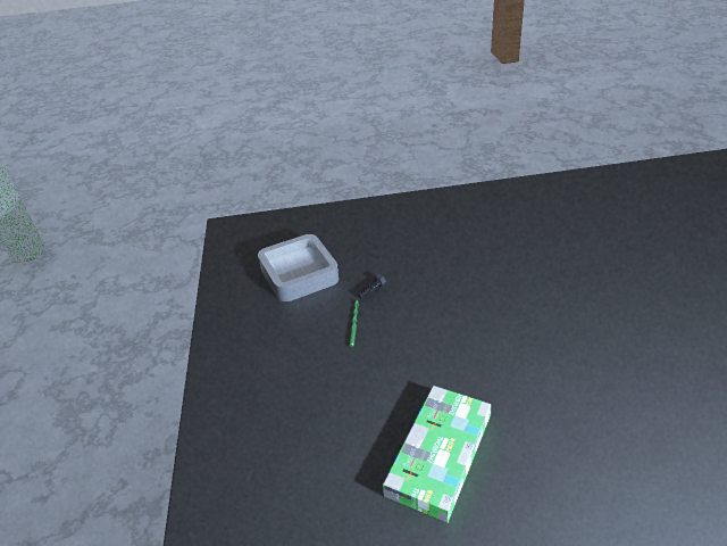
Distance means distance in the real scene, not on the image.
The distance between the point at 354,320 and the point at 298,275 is 105 millimetres.
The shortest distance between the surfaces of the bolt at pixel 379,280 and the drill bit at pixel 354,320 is 6 millimetres.
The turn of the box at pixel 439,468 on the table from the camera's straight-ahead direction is 30°.
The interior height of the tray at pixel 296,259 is 14 millimetres.
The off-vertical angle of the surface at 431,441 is 90°.
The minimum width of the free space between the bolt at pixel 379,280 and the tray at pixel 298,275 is 39 millimetres.
